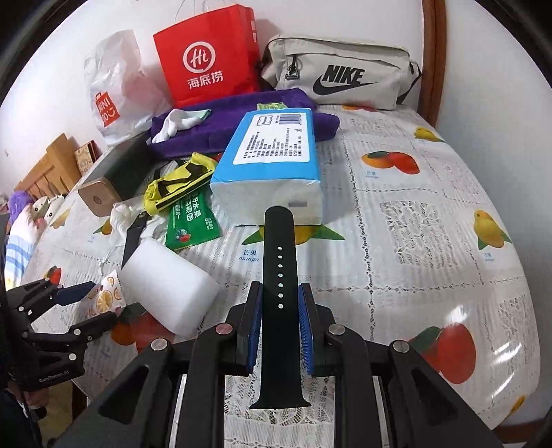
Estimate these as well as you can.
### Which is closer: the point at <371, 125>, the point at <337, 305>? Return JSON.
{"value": "point at <337, 305>"}

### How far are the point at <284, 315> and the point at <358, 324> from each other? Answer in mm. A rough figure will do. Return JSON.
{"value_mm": 63}

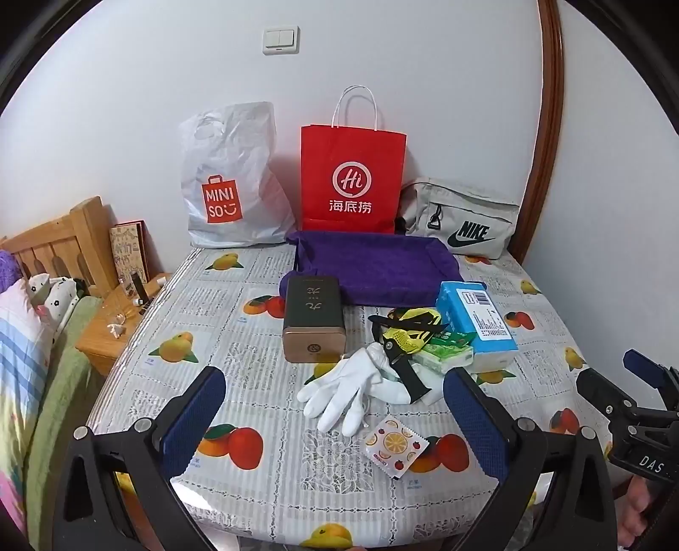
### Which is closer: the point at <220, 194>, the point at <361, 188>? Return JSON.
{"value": "point at <220, 194>"}

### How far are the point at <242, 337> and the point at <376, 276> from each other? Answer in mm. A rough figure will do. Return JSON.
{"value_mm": 282}

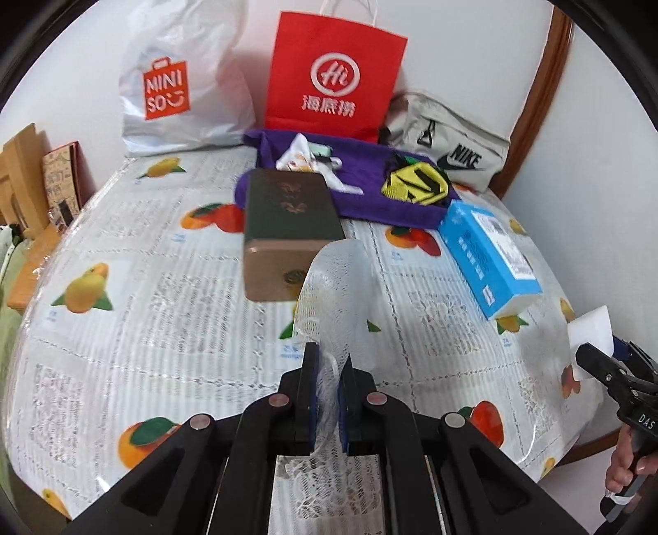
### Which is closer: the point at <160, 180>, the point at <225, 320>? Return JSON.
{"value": "point at <225, 320>"}

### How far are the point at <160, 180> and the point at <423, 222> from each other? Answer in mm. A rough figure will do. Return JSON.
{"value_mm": 387}

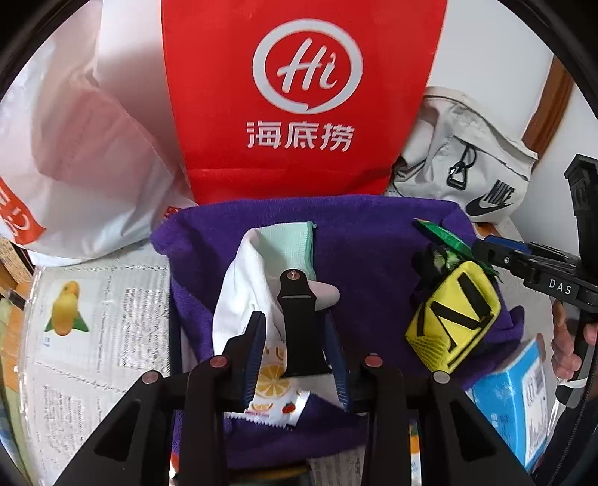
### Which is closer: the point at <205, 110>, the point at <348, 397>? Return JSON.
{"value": "point at <348, 397>"}

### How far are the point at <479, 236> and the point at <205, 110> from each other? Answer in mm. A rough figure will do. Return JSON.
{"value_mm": 413}

